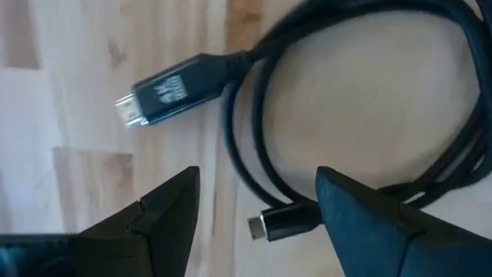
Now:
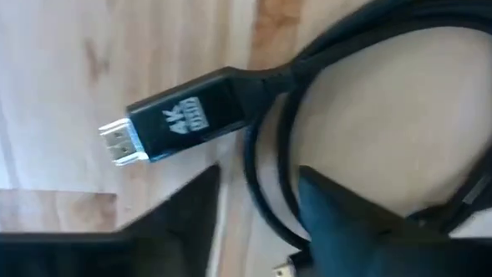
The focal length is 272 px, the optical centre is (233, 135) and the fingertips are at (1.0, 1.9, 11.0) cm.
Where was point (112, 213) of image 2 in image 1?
[130, 169]
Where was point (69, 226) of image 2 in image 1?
[100, 177]
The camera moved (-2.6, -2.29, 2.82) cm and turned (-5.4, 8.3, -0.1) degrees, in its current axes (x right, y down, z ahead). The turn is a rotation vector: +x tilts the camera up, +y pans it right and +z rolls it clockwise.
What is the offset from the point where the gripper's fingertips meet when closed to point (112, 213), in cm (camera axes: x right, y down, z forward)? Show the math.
In image 1: (130, 169)
Lens distortion: small
With the camera's turn undone = (130, 169) rotated by (5.4, -8.3, 0.1) degrees = (83, 144)
Shift in y = 144 - 213 = -69 px
Pixels from centre = 144 - 135 = 9 px
Depth = (focal length * move down - pixels from centre * move ahead) / shift = (272 * (-2.29) - 9 * 2.82) / (-69) = (-622.88 - 25.38) / (-69) = -648.26 / (-69) = 9.4 cm
Right of the camera = (x - centre x) * depth / focal length = (112 - 233) * 9.4 / 272 = -4.2 cm
Down from the camera = (y - centre y) * depth / focal length = (213 - 135) * 9.4 / 272 = 2.7 cm
Offset = (right, down, depth) - fingertips = (-4.2, 2.7, 9.4) - (1.0, 1.9, 11.0) = (-5.2, 0.8, -1.6) cm
Would the fingertips close on that exact spot? no
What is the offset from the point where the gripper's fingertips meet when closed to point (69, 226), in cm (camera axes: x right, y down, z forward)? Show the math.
In image 1: (100, 177)
Lens distortion: small
With the camera's turn undone = (100, 177) rotated by (5.4, -8.3, 0.1) degrees = (49, 153)
Shift in y = 153 - 226 = -73 px
Pixels from centre = 153 - 135 = 18 px
Depth = (focal length * move down - pixels from centre * move ahead) / shift = (272 * (-2.29) - 18 * 2.82) / (-73) = (-622.88 - 50.76) / (-73) = -673.64 / (-73) = 9.2 cm
Right of the camera = (x - centre x) * depth / focal length = (69 - 233) * 9.2 / 272 = -5.5 cm
Down from the camera = (y - centre y) * depth / focal length = (226 - 135) * 9.2 / 272 = 3.1 cm
Offset = (right, down, depth) - fingertips = (-5.5, 3.1, 9.2) - (1.0, 1.9, 11.0) = (-6.5, 1.2, -1.8) cm
Would the fingertips close on that exact spot? no
